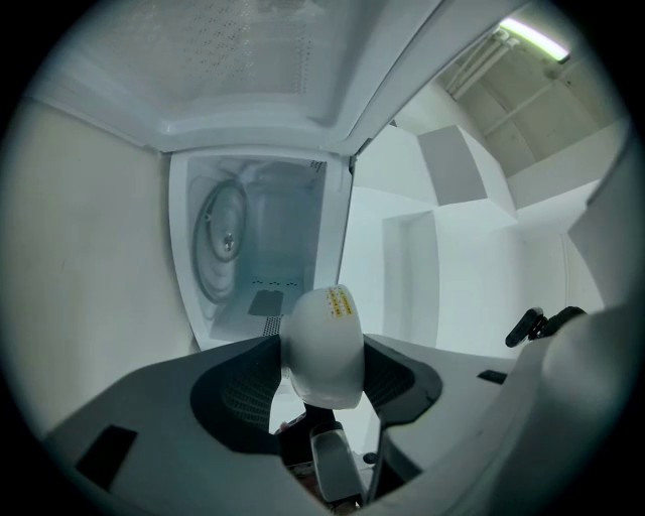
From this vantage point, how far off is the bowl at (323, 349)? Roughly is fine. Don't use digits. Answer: eight centimetres
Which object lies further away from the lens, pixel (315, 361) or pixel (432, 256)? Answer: pixel (432, 256)
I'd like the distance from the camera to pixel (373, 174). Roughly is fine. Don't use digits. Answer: forty-three centimetres
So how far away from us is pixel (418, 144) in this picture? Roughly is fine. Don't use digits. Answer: fifty-two centimetres
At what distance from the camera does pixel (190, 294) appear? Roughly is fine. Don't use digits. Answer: eighteen centimetres
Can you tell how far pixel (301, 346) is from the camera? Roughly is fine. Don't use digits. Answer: nine centimetres
